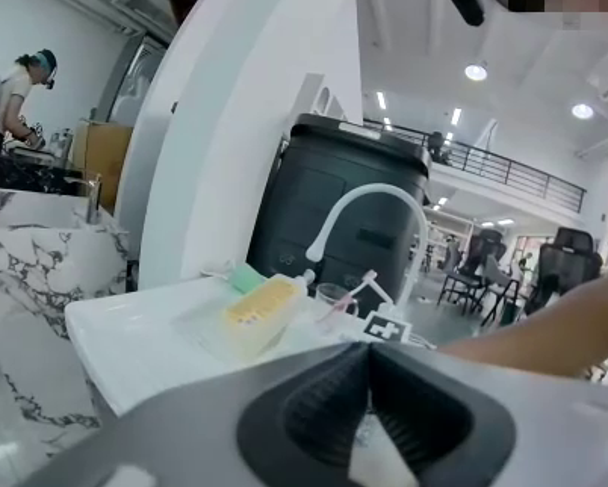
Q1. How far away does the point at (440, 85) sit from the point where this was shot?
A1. 4.50 m

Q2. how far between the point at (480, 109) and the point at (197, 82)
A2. 6.77 m

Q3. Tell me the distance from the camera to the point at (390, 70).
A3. 4.97 m

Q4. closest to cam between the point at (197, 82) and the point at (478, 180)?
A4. The point at (197, 82)

